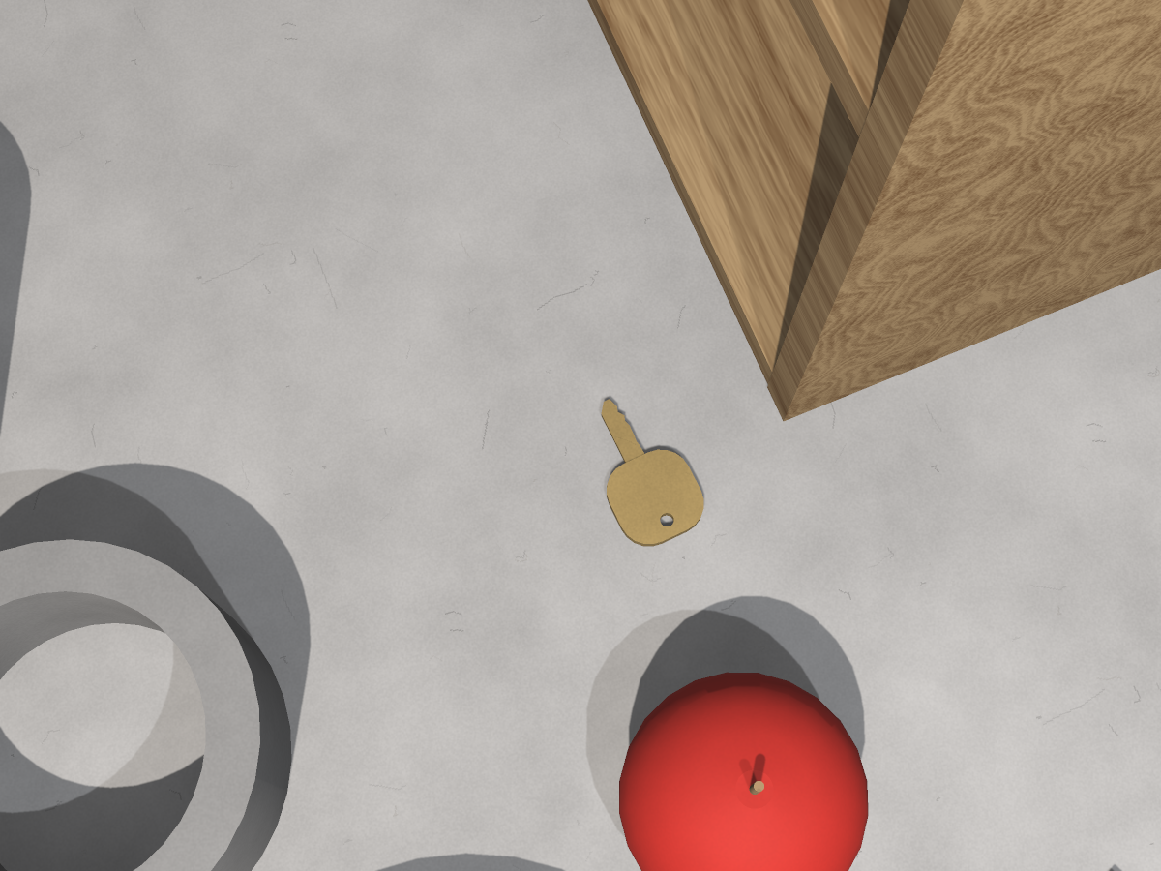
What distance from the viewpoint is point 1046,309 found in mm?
488

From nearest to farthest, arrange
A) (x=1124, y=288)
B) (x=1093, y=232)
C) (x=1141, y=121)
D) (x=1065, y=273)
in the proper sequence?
(x=1141, y=121)
(x=1093, y=232)
(x=1065, y=273)
(x=1124, y=288)

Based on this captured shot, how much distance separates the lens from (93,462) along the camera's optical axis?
48.1cm

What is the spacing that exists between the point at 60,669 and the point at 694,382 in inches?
7.78

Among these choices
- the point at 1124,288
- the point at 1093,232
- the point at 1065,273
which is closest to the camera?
the point at 1093,232

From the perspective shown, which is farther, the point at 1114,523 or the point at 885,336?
the point at 1114,523

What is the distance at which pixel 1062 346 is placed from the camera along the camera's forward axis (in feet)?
1.616

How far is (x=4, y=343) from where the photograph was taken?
0.491 meters

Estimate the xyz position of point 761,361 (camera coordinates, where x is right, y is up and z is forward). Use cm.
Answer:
(5.3, 2.2, 48.5)

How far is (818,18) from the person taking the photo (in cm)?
33.0

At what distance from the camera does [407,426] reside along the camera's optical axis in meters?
0.485

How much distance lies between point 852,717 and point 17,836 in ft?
0.757

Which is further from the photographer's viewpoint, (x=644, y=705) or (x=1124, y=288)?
(x=1124, y=288)

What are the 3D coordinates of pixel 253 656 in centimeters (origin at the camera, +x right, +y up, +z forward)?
(-8.6, -5.8, 43.6)

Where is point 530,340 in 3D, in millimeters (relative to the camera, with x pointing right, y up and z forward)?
(-15, 28, 492)

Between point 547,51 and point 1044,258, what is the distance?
0.173 m

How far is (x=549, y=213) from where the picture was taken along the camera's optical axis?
0.504 m

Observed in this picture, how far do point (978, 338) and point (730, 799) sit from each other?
0.167 m

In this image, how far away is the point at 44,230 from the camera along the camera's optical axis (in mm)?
501

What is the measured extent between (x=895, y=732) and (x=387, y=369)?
179 millimetres

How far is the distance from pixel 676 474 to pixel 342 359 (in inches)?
4.09

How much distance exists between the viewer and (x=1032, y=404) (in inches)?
19.19
